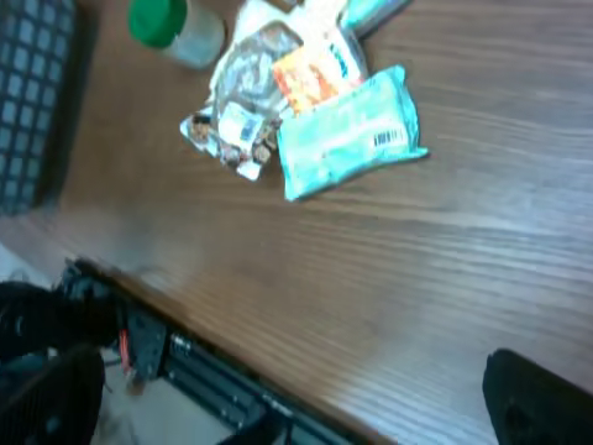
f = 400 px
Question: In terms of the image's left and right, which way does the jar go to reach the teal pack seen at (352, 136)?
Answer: right

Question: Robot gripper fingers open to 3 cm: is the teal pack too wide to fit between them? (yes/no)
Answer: Yes.

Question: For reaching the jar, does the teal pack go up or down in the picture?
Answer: up

